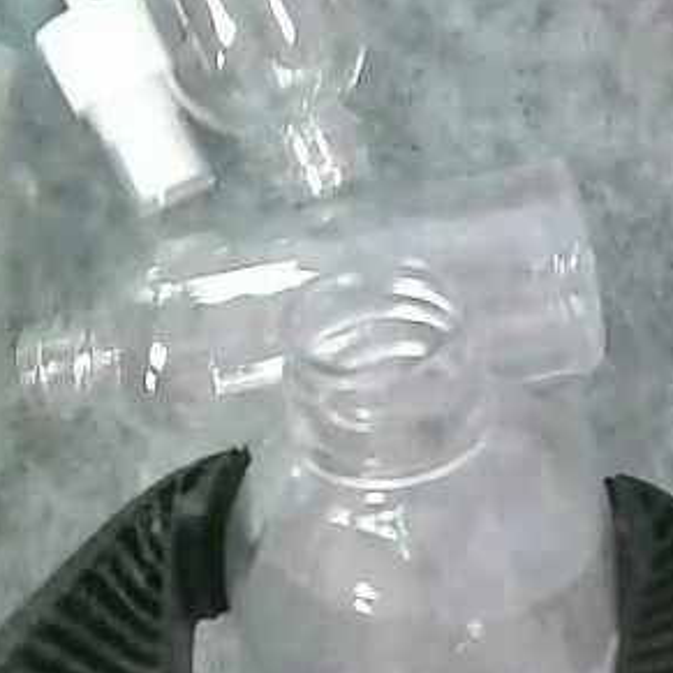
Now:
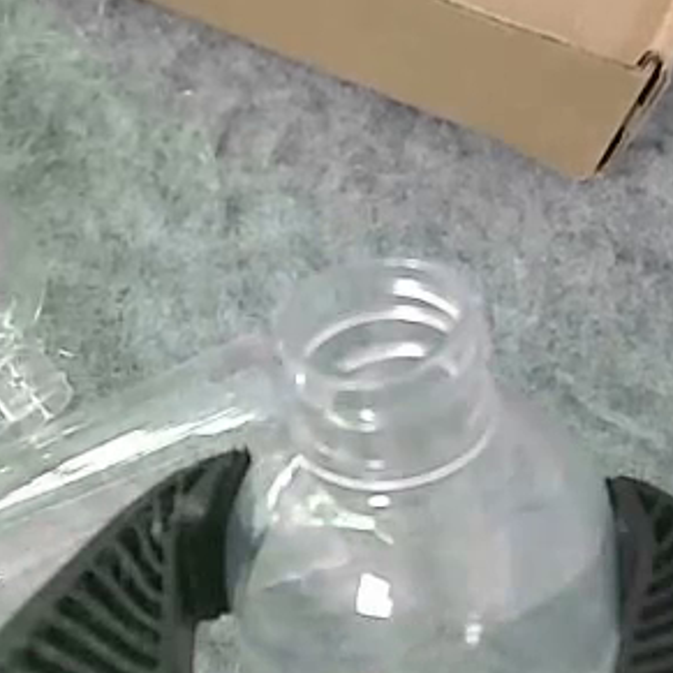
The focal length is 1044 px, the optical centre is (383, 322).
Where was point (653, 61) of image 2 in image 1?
out of view
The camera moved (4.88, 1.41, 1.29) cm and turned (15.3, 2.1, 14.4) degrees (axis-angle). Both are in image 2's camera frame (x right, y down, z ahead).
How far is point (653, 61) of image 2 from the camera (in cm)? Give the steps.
In image 1: out of view, so can't triangulate
Depth ≈ 18.2 cm
